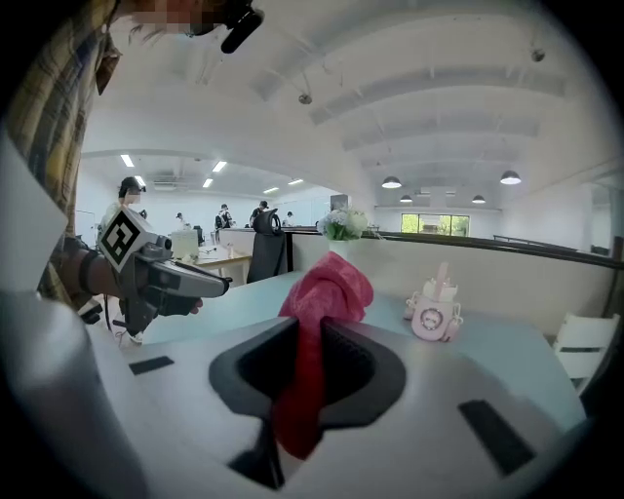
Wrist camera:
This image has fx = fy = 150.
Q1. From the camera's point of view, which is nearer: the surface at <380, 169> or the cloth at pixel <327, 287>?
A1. cloth at pixel <327, 287>

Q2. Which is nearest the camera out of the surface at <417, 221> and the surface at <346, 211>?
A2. surface at <346, 211>

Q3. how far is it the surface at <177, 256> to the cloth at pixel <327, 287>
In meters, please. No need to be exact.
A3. 1.6

